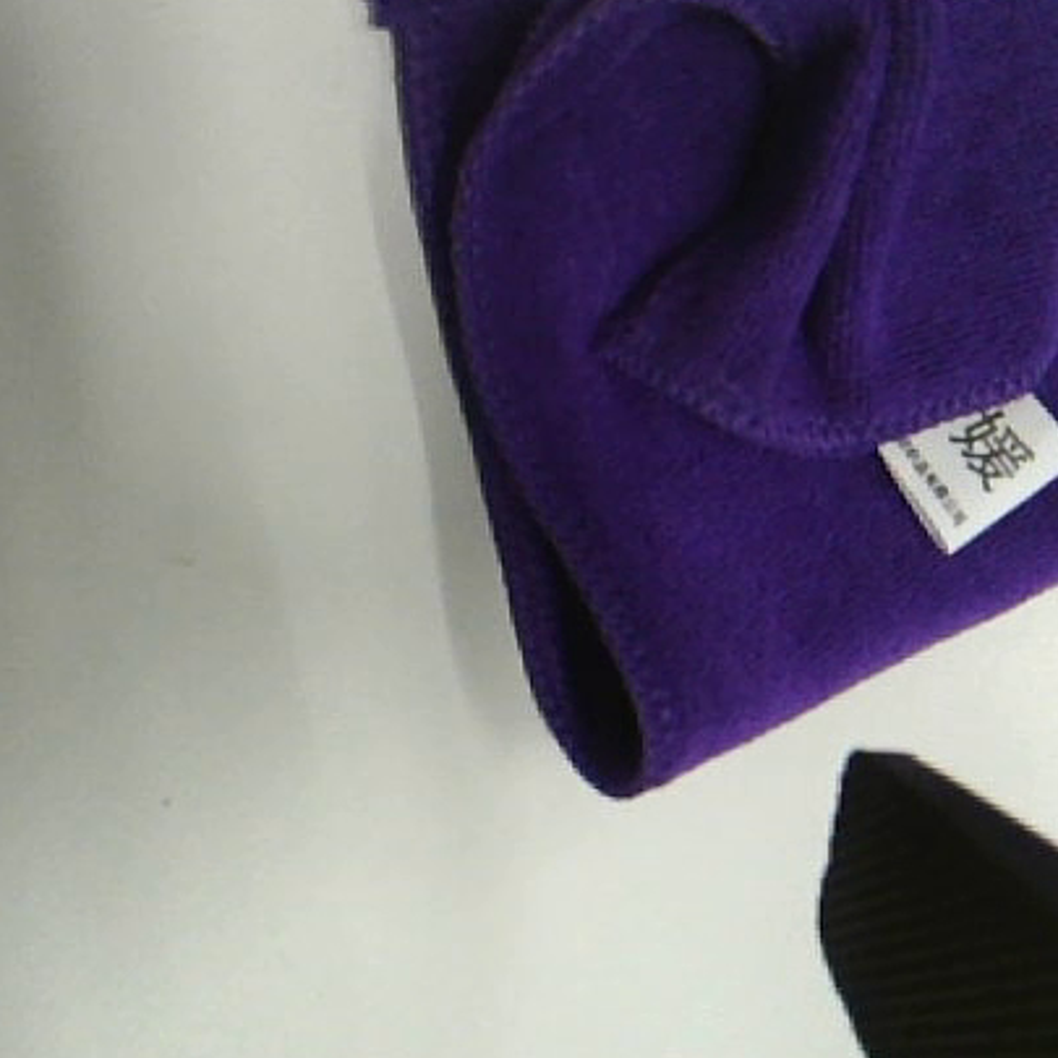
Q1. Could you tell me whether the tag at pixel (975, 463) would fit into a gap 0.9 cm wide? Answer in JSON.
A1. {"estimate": false}

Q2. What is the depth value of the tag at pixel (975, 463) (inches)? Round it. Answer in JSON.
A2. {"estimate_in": 9}

